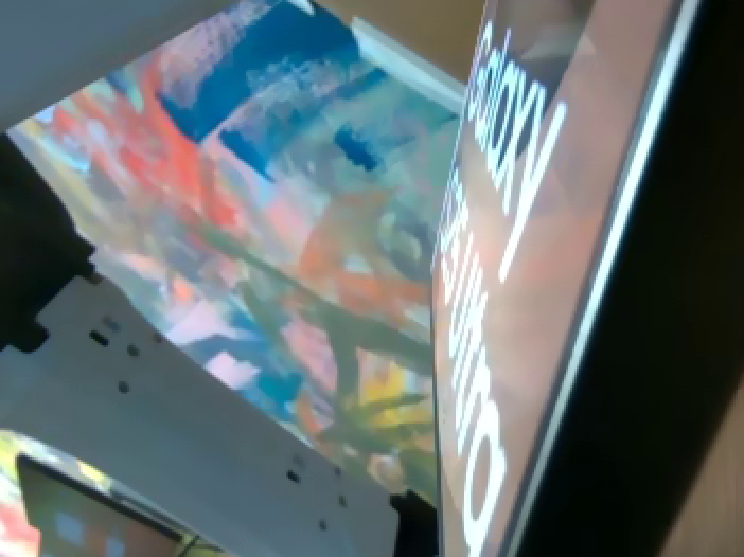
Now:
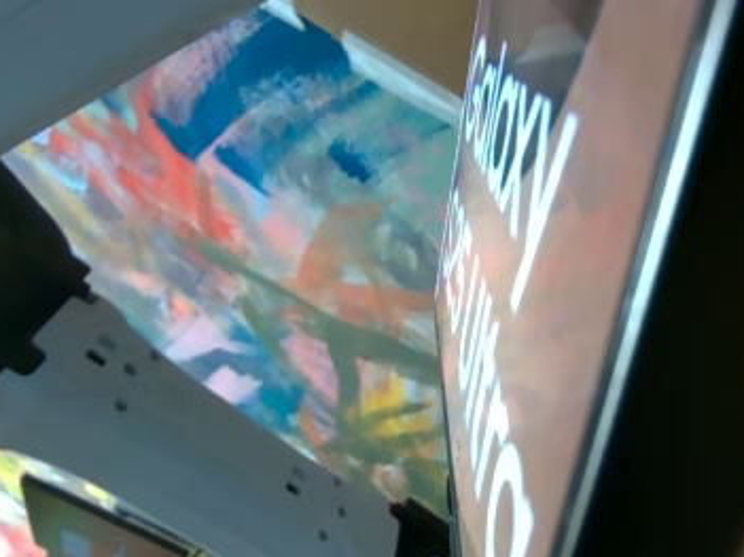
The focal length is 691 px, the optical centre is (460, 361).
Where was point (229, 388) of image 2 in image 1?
[229, 374]
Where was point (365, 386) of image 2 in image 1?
[364, 376]
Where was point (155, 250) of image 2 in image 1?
[157, 233]
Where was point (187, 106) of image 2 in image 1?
[193, 89]
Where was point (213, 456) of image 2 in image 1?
[213, 443]
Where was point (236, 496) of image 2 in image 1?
[236, 484]
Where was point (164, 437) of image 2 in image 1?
[164, 422]
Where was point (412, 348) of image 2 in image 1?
[412, 339]
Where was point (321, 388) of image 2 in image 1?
[319, 377]
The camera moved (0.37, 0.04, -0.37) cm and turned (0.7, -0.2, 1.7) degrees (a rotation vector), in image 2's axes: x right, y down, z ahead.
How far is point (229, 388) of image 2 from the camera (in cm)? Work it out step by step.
Match in image 1: (229, 374)
Lens distortion: small
Without the rotation = (229, 374) rotated by (-0.7, 0.2, -1.7) degrees = (232, 389)
Parallax in x = 232 − 229 = 3 px, too small to triangulate
Estimated depth ≈ 135.2 cm
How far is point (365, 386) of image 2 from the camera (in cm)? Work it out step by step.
Match in image 1: (364, 376)
Lens distortion: small
Without the rotation = (364, 376) rotated by (-0.7, 0.2, -1.7) degrees = (367, 387)
Parallax in x = 367 − 365 = 2 px, too small to triangulate
Estimated depth ≈ 126.0 cm
